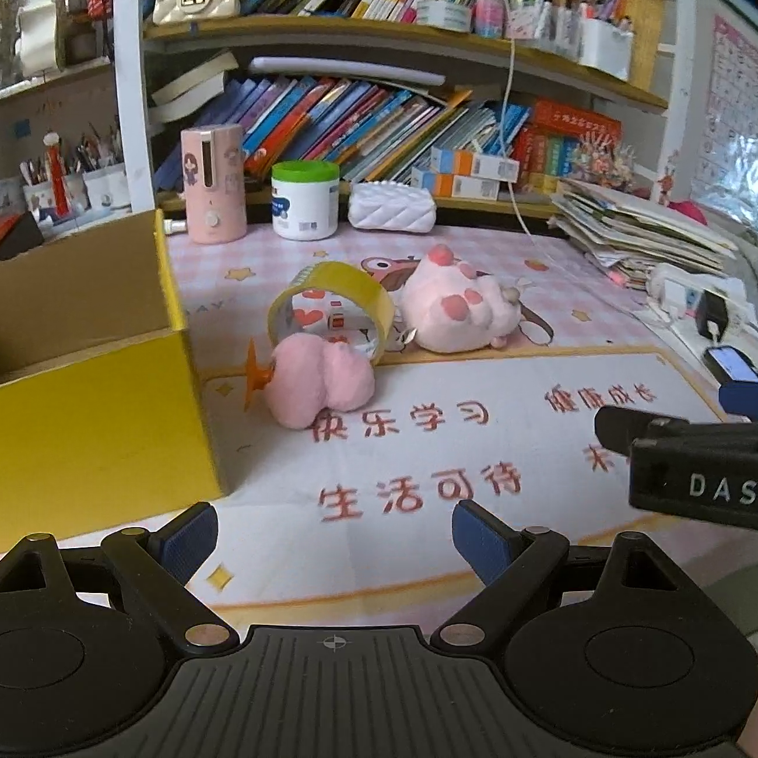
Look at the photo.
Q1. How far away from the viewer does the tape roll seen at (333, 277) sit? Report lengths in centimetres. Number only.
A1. 29.6

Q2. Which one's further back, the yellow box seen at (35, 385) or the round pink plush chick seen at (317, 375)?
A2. round pink plush chick

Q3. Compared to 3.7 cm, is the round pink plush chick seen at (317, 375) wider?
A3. Yes

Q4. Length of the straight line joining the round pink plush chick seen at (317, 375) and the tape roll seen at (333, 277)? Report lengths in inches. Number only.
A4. 2.8

